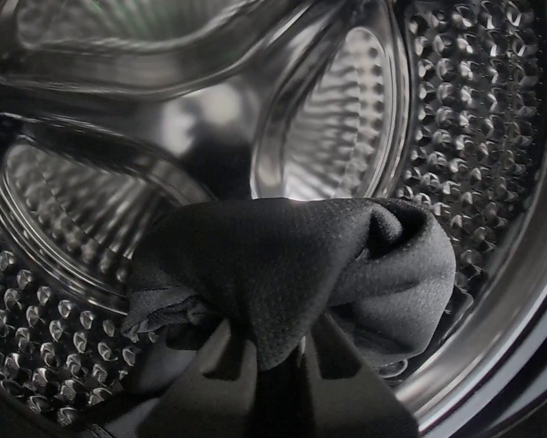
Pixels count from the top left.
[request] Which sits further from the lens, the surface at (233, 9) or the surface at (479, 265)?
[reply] The surface at (479, 265)
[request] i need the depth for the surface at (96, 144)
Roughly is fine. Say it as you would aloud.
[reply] Seventeen centimetres
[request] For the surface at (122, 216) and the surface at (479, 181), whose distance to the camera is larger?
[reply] The surface at (122, 216)
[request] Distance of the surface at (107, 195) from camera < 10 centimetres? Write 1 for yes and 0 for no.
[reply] 0
